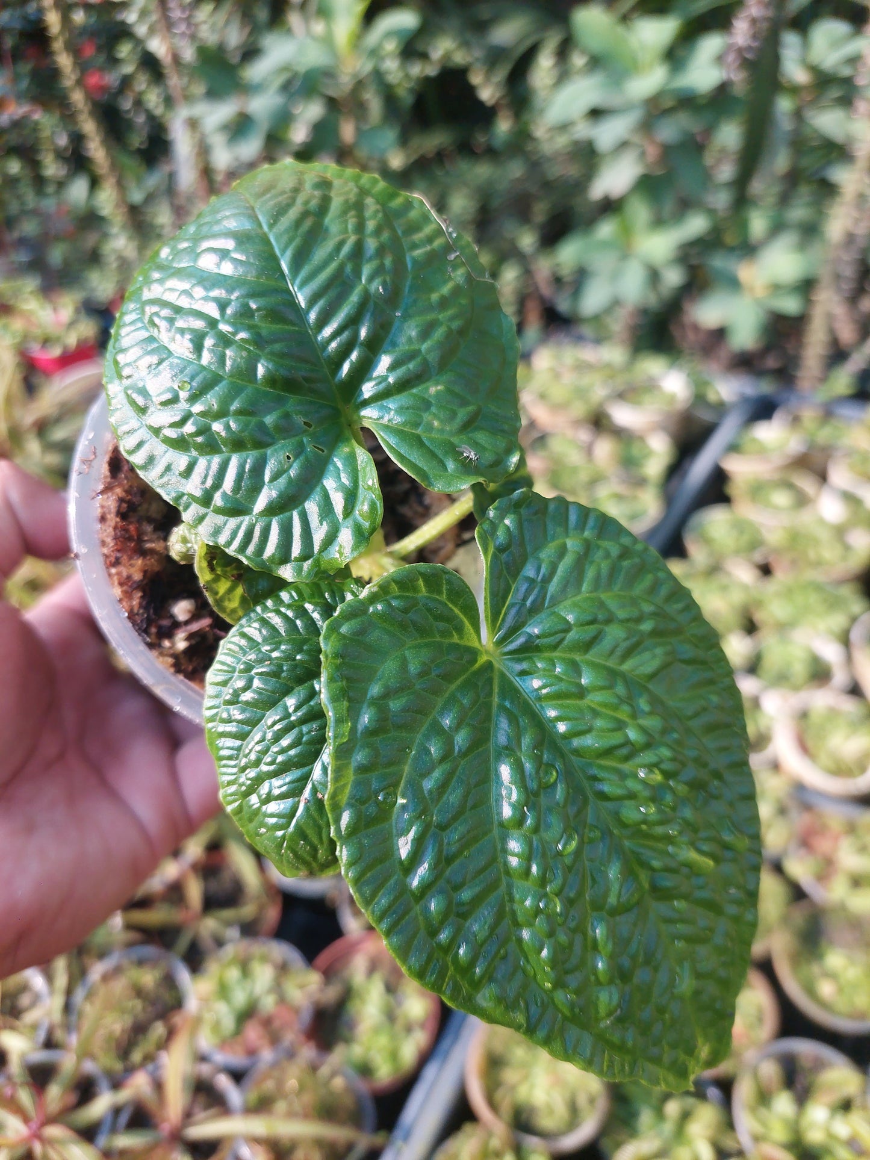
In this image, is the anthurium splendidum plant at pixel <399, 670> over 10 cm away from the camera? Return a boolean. true
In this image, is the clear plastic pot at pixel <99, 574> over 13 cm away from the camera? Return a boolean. true
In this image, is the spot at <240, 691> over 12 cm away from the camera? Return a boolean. true
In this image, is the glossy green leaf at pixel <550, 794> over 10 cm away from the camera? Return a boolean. true
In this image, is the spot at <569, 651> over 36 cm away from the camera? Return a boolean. false
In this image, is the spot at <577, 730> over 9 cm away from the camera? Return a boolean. true
